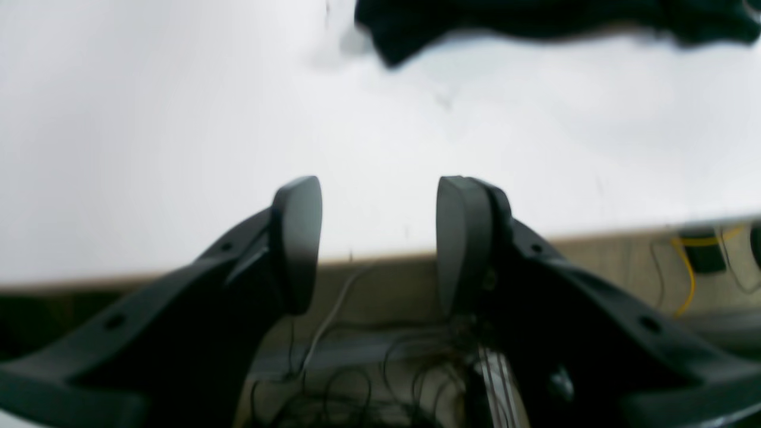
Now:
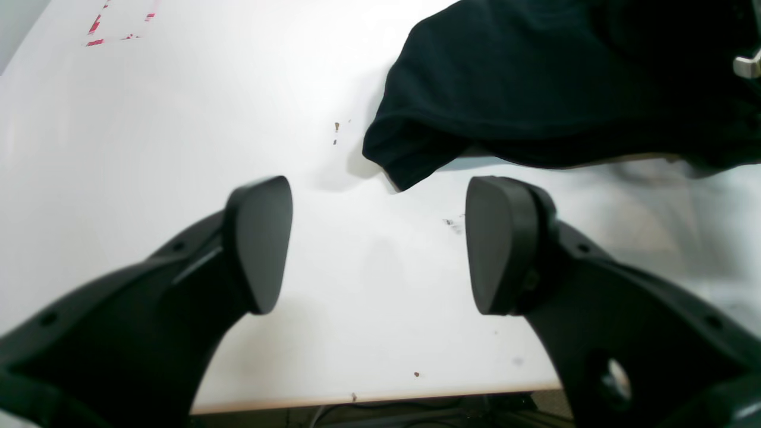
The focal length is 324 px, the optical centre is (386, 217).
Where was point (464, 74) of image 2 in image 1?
out of view
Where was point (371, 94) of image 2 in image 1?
out of view
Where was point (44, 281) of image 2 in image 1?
[52, 166]
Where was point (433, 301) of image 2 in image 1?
[425, 165]
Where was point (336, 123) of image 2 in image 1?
[326, 3]
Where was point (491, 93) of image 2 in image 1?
out of view
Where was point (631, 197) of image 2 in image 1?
[618, 65]
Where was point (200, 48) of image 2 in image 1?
out of view
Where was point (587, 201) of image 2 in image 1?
[575, 70]
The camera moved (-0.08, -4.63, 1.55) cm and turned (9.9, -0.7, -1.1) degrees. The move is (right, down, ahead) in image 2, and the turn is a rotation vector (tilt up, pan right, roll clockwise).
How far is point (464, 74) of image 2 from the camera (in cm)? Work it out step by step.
Same point in image 1: out of view, so can't triangulate
Depth by eye ≈ 21.7 cm
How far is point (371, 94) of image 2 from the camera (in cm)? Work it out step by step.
Same point in image 1: out of view, so can't triangulate
Depth by eye ≈ 26.9 cm
